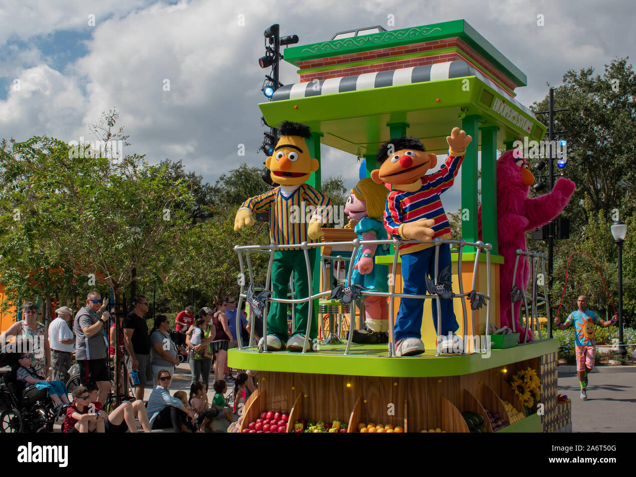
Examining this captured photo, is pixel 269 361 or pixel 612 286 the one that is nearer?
pixel 269 361

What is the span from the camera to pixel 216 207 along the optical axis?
27.2 m

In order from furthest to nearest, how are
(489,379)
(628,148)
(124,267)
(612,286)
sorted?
(628,148) → (612,286) → (124,267) → (489,379)

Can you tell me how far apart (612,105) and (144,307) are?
29.0 meters

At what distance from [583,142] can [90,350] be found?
2880 centimetres

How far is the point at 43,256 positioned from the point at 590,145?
2745 cm

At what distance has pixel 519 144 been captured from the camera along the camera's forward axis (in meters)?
7.52

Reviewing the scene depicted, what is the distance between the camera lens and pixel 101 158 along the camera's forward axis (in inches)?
430

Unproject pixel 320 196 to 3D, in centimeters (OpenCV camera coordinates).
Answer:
(2, -41, 616)

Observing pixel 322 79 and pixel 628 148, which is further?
pixel 628 148

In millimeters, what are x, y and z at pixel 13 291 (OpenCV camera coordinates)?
(-7047, 1230, 14556)

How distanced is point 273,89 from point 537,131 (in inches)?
368

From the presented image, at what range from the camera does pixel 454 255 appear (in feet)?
20.4

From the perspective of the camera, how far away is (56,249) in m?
10.9

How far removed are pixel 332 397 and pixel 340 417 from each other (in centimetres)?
17

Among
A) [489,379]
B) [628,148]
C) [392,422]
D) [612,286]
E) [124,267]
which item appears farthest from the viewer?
[628,148]

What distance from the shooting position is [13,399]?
788 centimetres

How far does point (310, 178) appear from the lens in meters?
6.96

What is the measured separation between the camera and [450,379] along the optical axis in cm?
516

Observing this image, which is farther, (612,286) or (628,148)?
(628,148)

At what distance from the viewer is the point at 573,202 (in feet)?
104

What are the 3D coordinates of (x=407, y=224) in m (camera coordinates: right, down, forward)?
(0.72, -0.12, 5.11)
